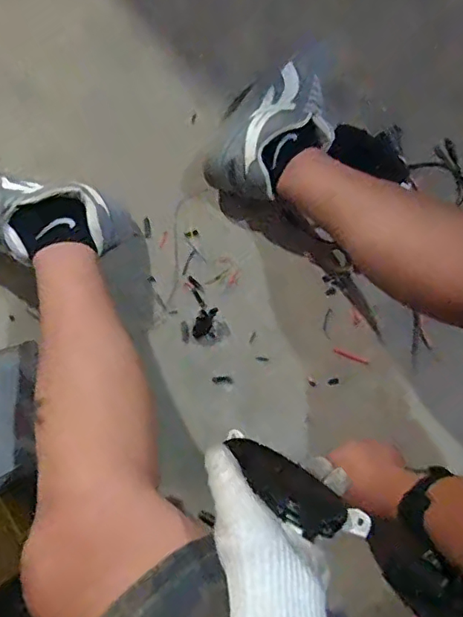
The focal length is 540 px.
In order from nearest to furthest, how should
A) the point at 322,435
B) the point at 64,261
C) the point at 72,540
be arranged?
the point at 72,540 → the point at 64,261 → the point at 322,435

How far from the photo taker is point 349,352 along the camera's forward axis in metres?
0.755

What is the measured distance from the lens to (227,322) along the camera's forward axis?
29.84 inches

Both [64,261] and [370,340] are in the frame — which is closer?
[64,261]

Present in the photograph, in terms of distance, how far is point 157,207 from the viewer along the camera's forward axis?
0.794 m

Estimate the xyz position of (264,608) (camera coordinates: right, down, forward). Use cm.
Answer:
(2.2, 19.8, 36.4)

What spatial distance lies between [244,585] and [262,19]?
0.790m

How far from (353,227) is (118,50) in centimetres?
54.0

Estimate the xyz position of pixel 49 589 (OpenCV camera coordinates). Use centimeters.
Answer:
(-13.5, 20.8, 40.5)

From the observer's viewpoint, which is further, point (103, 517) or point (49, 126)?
point (49, 126)

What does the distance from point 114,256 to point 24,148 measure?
23.5 centimetres

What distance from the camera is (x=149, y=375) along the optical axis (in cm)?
74.0

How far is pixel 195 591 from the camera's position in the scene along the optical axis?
1.346ft

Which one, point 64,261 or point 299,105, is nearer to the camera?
point 64,261

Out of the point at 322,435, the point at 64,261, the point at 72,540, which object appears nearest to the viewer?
the point at 72,540

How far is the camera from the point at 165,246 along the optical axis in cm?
78.1

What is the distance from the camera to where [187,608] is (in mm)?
405

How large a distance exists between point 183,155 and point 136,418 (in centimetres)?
43.0

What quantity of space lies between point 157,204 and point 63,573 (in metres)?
0.520

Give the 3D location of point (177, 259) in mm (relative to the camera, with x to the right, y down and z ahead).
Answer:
(-77, -70, 778)

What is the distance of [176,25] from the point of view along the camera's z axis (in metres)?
0.885

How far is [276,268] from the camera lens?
0.782m

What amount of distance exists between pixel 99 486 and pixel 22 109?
2.088 ft
